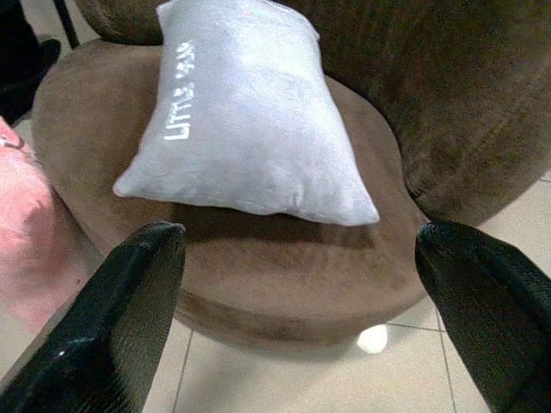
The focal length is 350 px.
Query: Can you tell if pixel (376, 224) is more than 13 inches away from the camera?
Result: Yes.
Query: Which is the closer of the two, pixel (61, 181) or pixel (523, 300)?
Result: Pixel (523, 300).
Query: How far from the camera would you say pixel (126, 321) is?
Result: 2.5 inches.
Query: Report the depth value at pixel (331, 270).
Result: 17.8 inches.
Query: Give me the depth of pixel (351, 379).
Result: 28.6 inches.
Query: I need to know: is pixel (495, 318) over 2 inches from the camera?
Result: Yes.
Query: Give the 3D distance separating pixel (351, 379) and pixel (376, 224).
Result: 16.1 inches.
